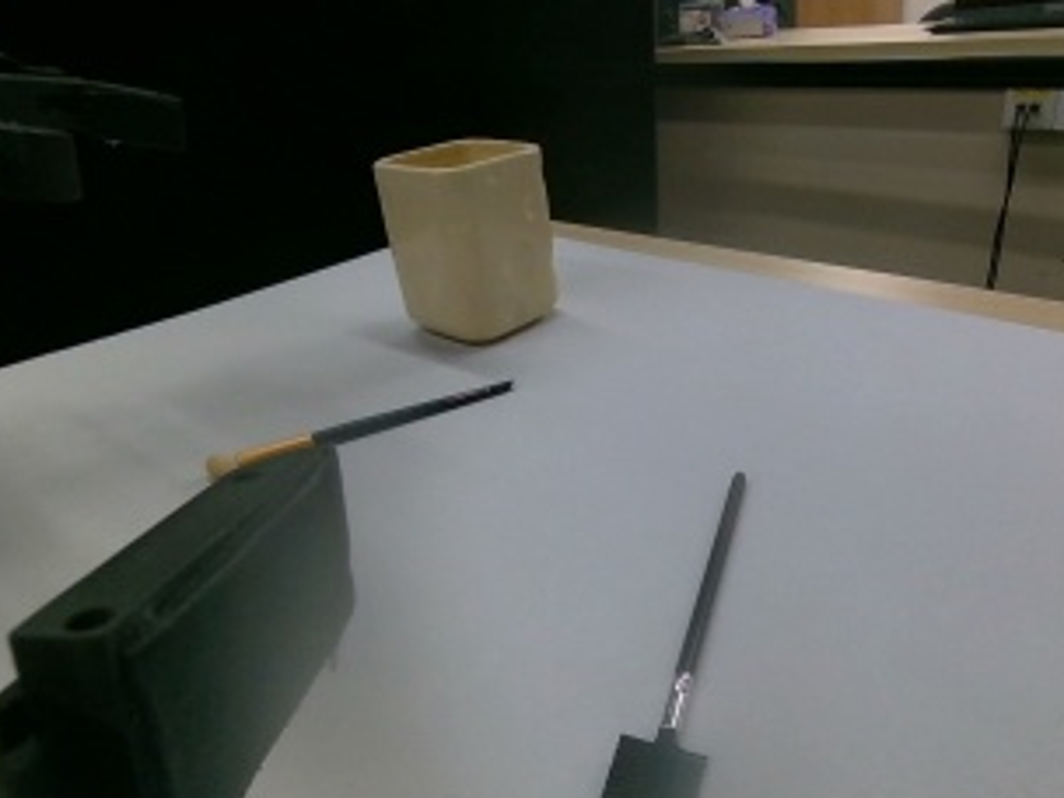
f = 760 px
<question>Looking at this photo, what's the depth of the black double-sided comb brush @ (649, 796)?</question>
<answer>Approx. 20.1 cm.</answer>
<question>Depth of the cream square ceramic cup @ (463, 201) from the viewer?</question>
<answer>Approx. 43.2 cm.</answer>
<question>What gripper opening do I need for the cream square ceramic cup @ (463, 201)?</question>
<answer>Approx. 9.7 cm.</answer>
